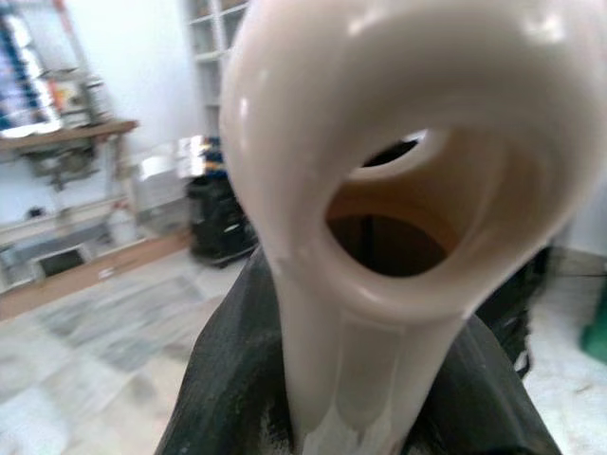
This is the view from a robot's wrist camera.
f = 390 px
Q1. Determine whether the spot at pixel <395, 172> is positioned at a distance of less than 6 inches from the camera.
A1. Yes.

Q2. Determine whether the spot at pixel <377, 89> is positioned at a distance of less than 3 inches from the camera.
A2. Yes.

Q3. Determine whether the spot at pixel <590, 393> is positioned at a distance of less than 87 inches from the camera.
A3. Yes.

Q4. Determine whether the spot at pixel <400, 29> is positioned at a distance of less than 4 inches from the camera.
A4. Yes.

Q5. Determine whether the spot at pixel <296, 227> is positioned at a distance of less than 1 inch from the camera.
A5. No.

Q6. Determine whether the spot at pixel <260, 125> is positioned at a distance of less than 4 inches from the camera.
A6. Yes.

